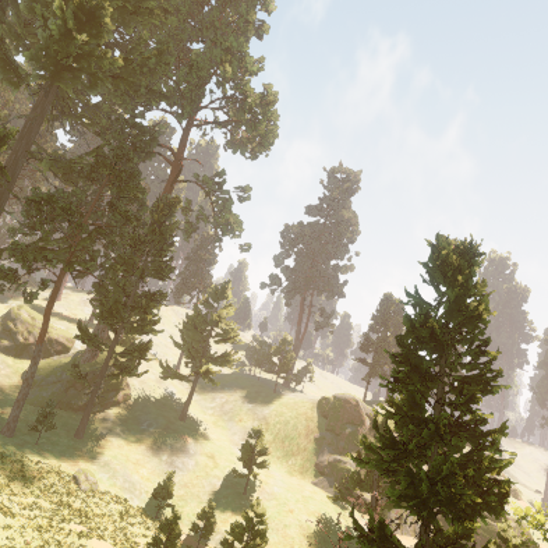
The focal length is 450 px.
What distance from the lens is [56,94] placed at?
46676mm

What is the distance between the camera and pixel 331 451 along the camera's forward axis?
51227 mm

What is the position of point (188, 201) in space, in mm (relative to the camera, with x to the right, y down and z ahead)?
(-10326, -8744, 54381)

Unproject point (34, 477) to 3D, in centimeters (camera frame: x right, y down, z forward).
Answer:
(-1686, 1436, 3120)

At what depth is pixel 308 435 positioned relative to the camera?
5367 cm

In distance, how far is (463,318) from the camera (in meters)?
22.9

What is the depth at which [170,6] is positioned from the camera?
4819 centimetres

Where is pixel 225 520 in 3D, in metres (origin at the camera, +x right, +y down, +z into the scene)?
(-3.98, 20.26, 36.28)

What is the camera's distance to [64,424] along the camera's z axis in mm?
41462

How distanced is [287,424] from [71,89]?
143 ft

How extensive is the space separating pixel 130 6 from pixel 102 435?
40648 mm

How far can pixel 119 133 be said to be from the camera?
42.1 metres

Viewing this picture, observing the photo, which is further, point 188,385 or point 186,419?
point 188,385

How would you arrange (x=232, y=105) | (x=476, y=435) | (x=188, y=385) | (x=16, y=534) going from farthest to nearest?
(x=188, y=385) → (x=232, y=105) → (x=16, y=534) → (x=476, y=435)

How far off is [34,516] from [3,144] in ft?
87.4

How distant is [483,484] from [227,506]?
82.8ft

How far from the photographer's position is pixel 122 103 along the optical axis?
1761 inches

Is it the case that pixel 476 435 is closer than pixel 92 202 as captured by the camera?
Yes

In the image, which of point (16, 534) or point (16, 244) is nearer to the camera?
point (16, 534)

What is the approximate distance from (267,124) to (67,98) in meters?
20.7

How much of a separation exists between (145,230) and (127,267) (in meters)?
3.93

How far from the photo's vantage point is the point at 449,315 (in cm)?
2330

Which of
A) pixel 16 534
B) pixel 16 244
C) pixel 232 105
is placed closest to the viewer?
pixel 16 534
